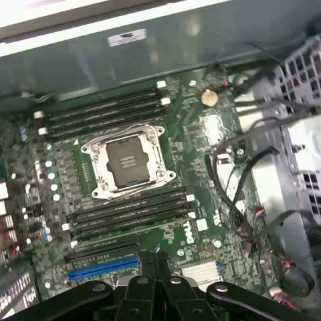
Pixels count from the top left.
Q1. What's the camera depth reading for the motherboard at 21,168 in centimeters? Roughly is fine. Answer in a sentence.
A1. The camera is separated from the motherboard at 21,168 by 31 centimetres.

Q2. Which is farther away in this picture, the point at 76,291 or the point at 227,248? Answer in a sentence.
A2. Between the point at 76,291 and the point at 227,248, the more distant from the lens is the point at 227,248.

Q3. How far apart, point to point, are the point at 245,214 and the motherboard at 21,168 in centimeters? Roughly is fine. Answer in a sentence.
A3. The 3D distance between the point at 245,214 and the motherboard at 21,168 comes to 28 centimetres.

